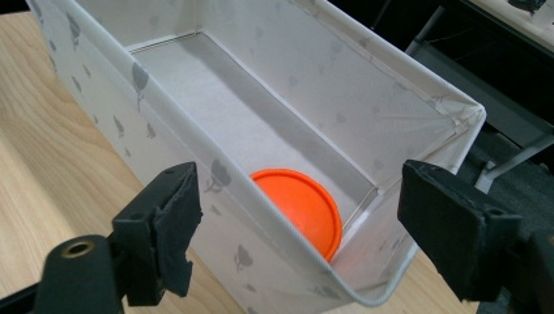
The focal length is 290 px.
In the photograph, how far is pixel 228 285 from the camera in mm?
297

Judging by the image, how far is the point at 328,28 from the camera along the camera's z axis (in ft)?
1.270

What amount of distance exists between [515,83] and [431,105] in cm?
147.9

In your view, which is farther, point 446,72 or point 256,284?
point 446,72

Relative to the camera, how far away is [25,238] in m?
0.289

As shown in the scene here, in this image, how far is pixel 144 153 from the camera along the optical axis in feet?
0.891

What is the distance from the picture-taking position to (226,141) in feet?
1.391

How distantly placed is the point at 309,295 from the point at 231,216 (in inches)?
2.87

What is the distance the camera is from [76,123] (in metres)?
0.378

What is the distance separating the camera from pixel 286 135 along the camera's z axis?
0.462 m

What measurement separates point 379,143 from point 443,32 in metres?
1.554

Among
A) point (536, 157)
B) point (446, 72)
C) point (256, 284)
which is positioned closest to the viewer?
point (256, 284)

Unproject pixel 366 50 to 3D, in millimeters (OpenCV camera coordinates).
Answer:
(116, -137, 364)

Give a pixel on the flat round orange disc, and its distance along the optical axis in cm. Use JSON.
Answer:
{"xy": [301, 208], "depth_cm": 37.6}

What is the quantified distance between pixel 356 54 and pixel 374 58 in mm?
27

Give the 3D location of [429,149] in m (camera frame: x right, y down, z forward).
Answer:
(0.195, -0.009, 0.362)

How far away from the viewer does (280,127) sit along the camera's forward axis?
46.8cm

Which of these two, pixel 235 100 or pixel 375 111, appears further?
pixel 235 100
